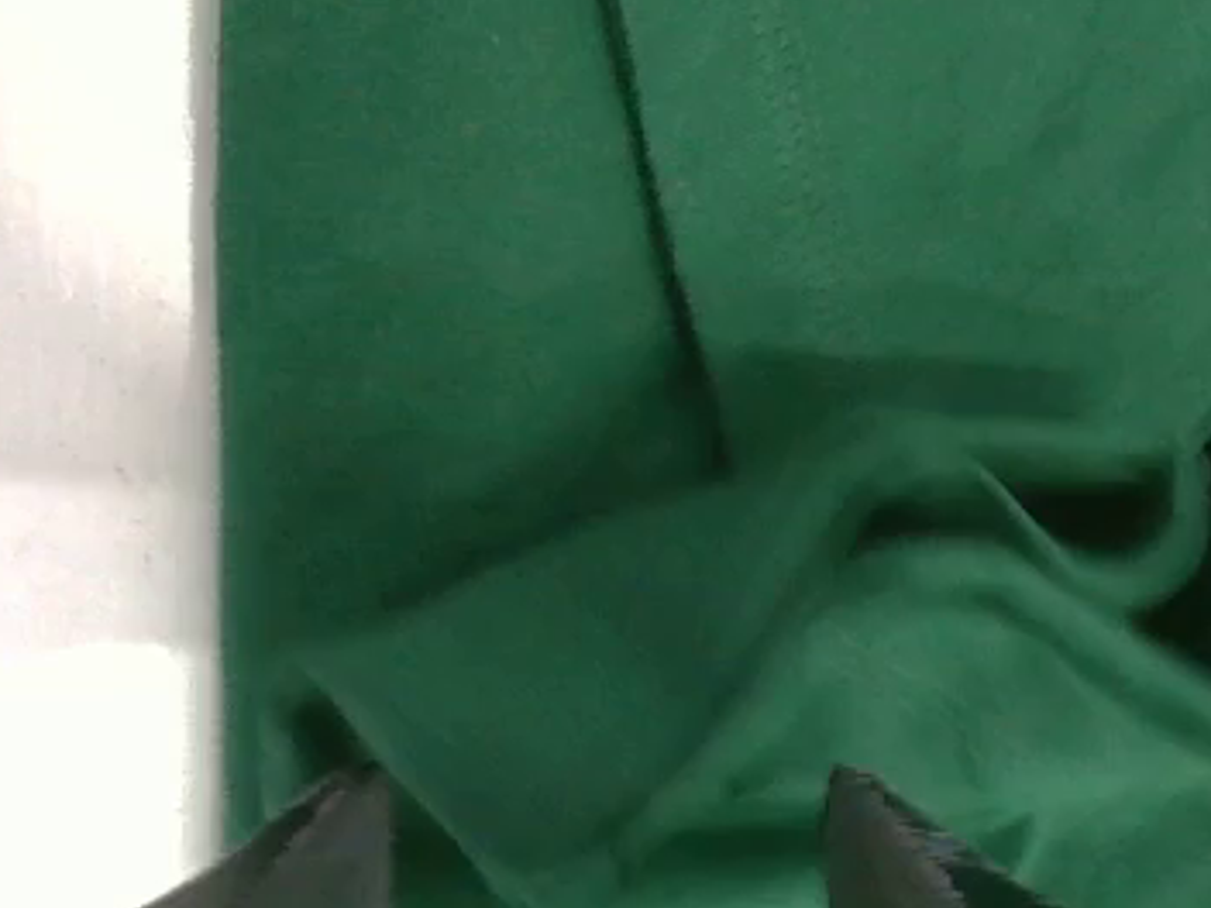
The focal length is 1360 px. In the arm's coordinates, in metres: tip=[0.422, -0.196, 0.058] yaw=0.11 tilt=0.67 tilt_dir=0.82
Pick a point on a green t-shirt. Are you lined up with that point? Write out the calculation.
Green t-shirt: pixel (903, 290)
Where the gripper would land if it went straight down: (498, 711)
Error right in the image ≈ 0.064 m
Error up in the image ≈ 0.044 m
Image right, in the arm's axes = (cos(yaw), sin(yaw)) = (cos(0.11), sin(0.11)) = (0.994, 0.110)
Image up, in the arm's axes = (-sin(yaw), cos(yaw)) = (-0.110, 0.994)
Move = error right × image right + error up × image up = 0.064 × (0.994, 0.110) + 0.044 × (-0.110, 0.994) = (0.059, 0.051) m
Target = tip + move = (0.422, -0.196) + (0.059, 0.051) = (0.481, -0.145) m
Length of the move = √(0.059² + 0.051²) = 0.078 m
Lined up (within 0.02 m)? 0.078 ≥ 0.02, so no
